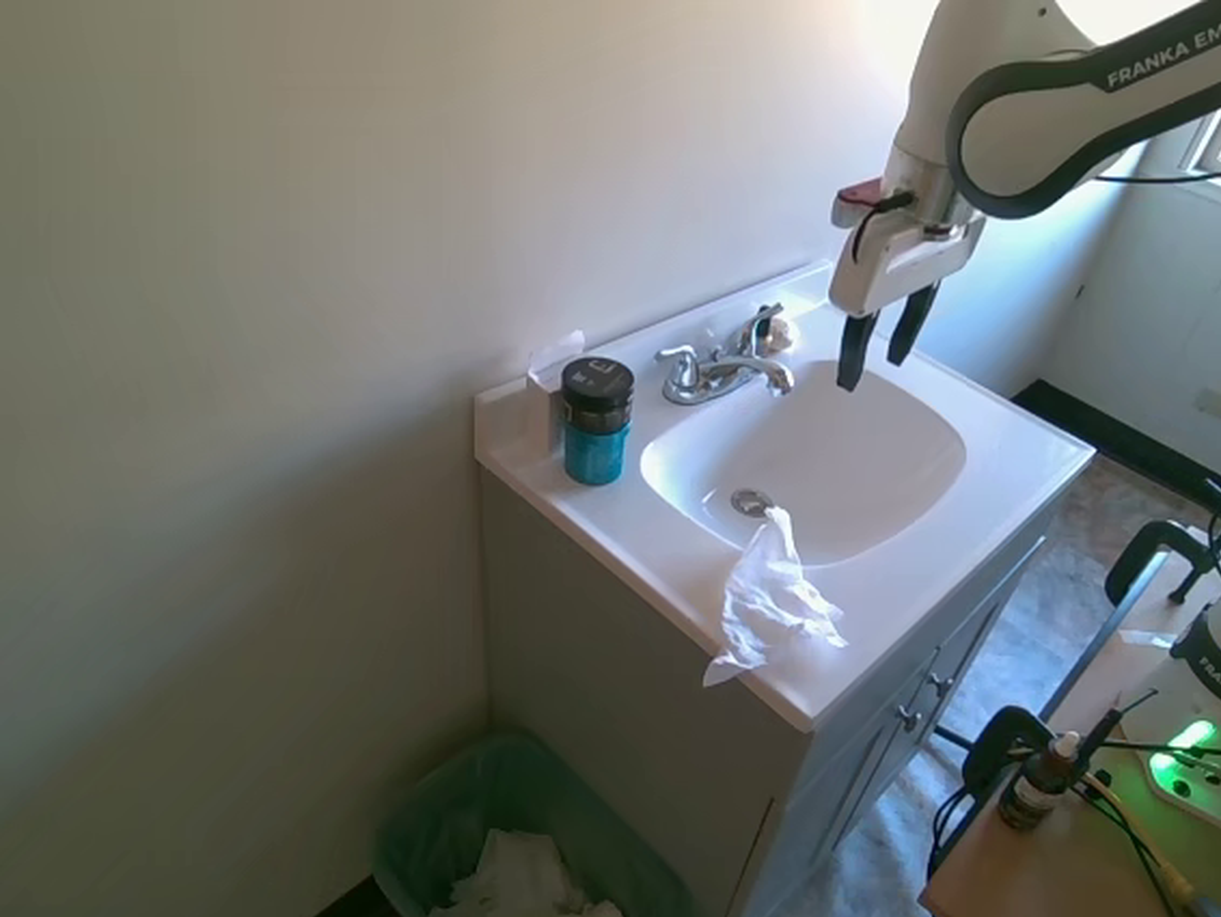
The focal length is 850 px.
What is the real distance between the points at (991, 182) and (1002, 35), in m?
0.13
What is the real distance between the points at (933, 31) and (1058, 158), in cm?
17.4
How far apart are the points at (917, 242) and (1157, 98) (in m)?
0.23
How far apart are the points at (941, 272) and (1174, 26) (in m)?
0.31
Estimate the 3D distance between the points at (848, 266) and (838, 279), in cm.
1.5
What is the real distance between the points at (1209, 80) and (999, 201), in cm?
13.2
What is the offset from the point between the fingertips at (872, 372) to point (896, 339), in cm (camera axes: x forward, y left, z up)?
1.2, -2.7, 3.5
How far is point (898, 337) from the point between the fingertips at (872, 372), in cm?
4.8
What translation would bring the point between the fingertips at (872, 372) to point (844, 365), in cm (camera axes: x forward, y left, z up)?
-4.3, 3.6, -0.1
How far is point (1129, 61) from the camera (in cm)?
51.8
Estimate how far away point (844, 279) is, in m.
0.72
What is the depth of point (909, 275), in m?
0.76
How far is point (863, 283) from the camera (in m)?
0.71
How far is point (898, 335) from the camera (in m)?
0.87
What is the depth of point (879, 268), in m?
0.71
